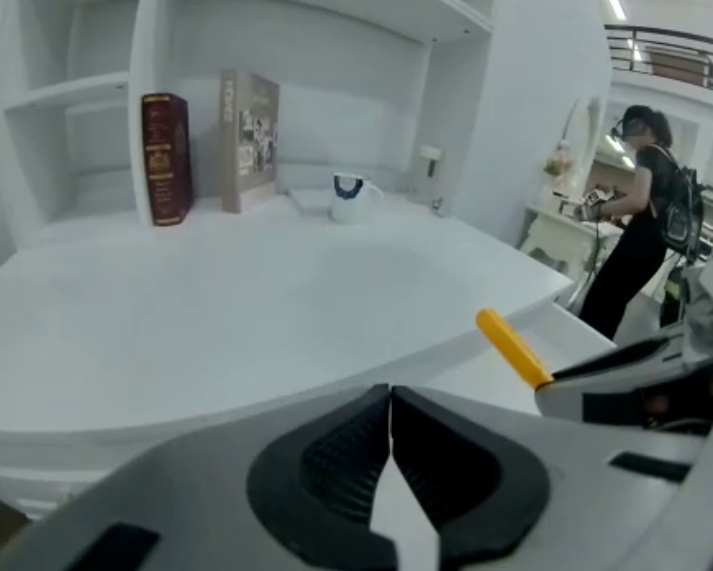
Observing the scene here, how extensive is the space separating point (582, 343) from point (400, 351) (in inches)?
16.17

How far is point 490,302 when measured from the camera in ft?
0.970

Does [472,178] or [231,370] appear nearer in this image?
[231,370]

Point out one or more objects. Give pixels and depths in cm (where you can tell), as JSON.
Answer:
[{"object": "yellow screwdriver", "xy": [515, 348], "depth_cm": 16.2}, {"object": "person", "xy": [644, 222]}]

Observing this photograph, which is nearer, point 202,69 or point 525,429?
point 525,429

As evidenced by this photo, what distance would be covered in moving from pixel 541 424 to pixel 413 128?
868 millimetres

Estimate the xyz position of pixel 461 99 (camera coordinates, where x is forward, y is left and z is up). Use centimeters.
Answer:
(52.2, -27.3, 50.4)

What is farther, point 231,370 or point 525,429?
point 231,370

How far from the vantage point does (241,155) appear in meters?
0.435

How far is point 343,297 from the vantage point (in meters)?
0.279

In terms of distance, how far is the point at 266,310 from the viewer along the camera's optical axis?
0.247 m

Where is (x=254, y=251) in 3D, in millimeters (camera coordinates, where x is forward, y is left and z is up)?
(354, 150, 48)

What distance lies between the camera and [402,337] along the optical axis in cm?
23.3

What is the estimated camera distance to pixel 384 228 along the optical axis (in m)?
0.494

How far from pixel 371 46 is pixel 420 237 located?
0.580 metres

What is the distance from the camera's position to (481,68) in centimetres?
43.8

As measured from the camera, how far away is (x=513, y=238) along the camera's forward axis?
4.340 feet

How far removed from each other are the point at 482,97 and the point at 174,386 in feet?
2.560
